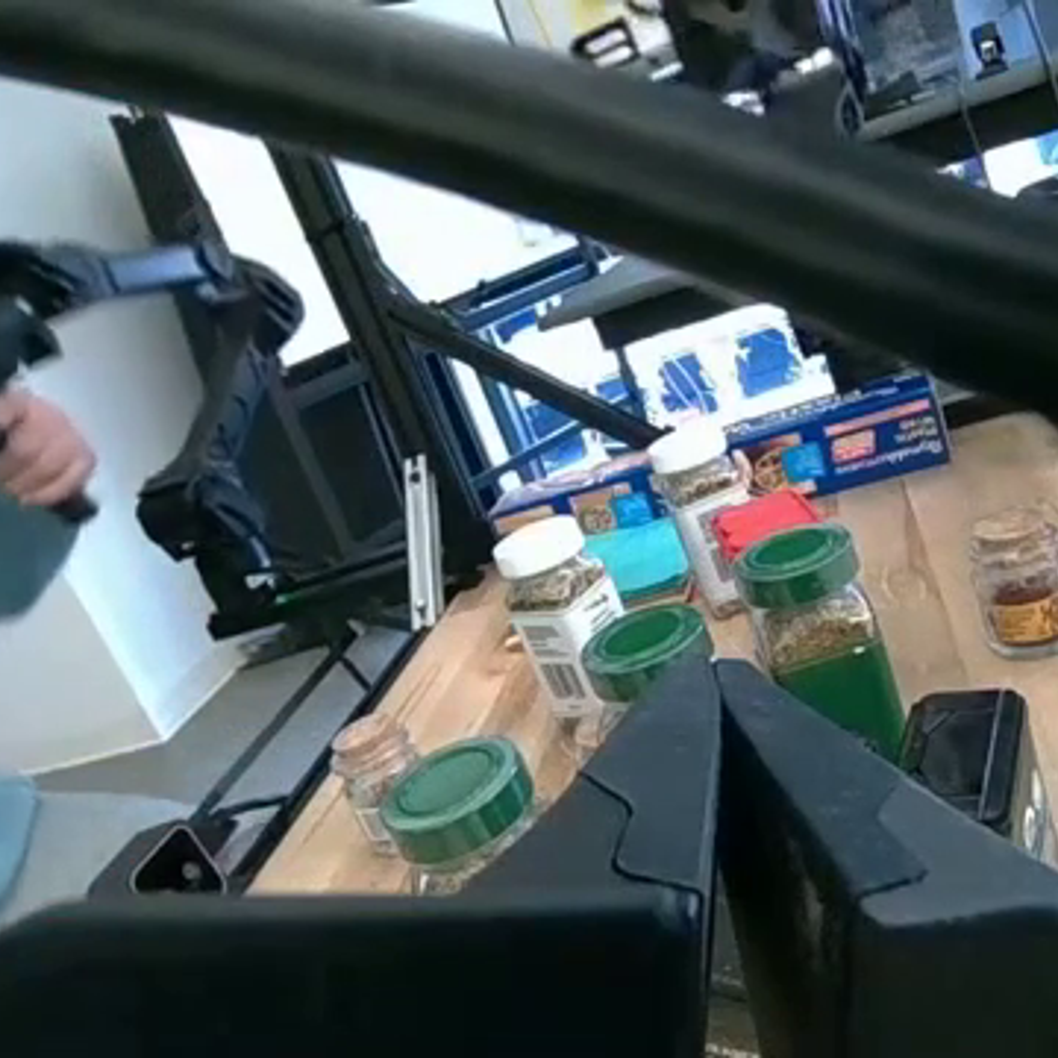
For a time-of-flight sensor at the lens, would the green lid at (459, 797) or the white-lidded jar at (562, 598) return its echo later? Answer the white-lidded jar at (562, 598) or the green lid at (459, 797). the white-lidded jar
At a constant speed, which of the white-lidded jar at (562, 598) or the green lid at (459, 797) would the camera reach sooner if heading straight for it? the green lid
